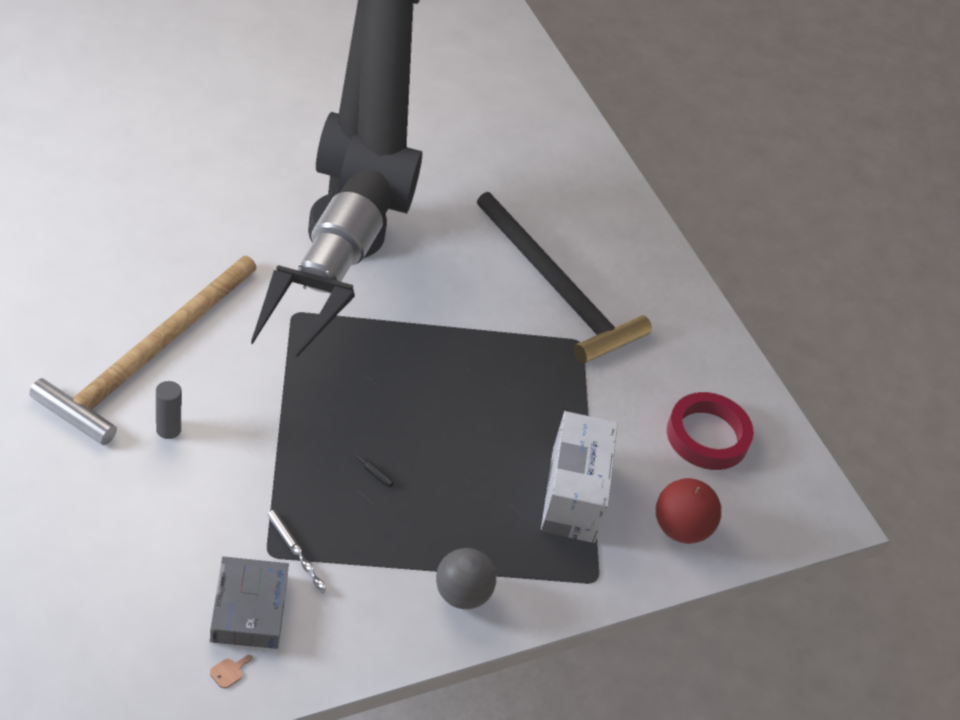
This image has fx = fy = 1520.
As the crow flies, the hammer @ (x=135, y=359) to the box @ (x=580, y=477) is 0.55 meters.
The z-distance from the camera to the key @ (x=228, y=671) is 1.58 meters.
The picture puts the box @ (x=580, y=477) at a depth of 1.73 meters.
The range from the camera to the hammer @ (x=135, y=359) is 1.81 meters.
